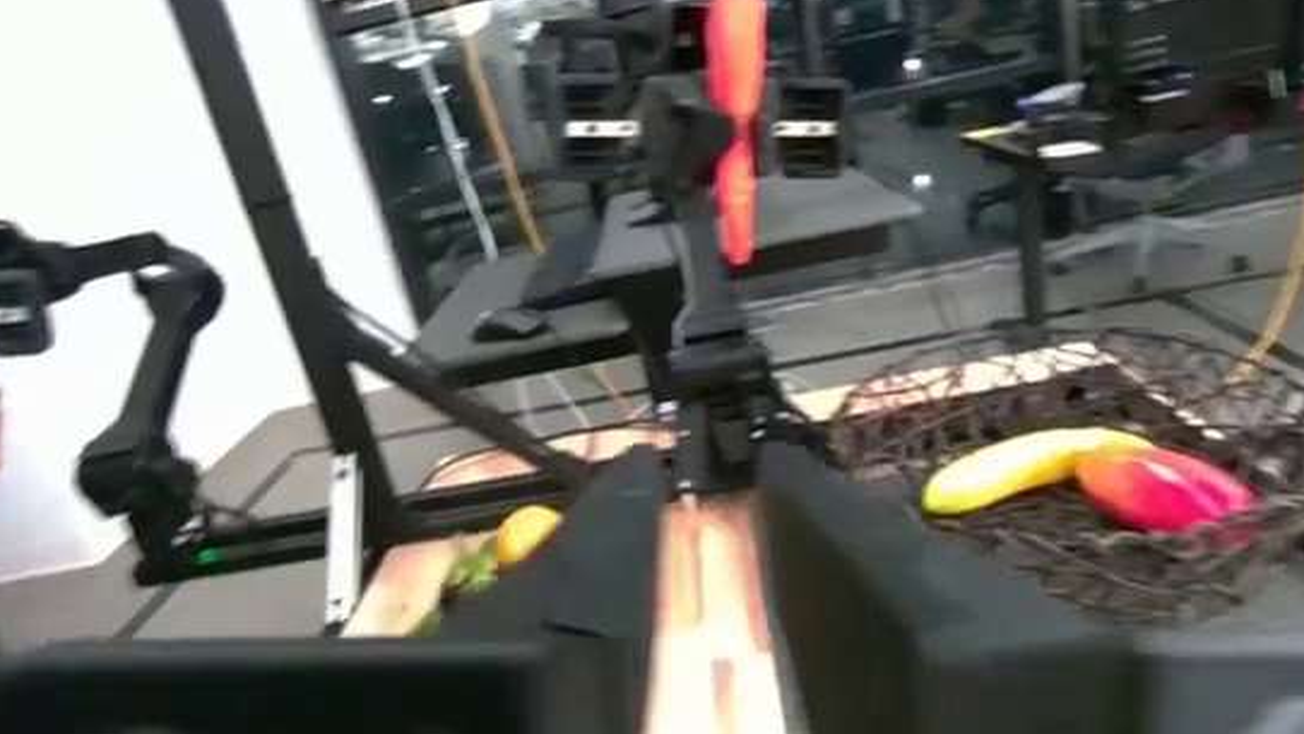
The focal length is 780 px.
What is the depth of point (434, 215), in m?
3.817
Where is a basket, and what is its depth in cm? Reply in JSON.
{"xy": [1144, 383], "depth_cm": 66.3}
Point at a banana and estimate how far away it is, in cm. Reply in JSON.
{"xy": [1021, 463], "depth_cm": 61.0}
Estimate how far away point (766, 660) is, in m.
0.535
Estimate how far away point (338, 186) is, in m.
3.609
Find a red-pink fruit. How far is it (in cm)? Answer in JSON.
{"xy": [1153, 484], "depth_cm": 52.2}
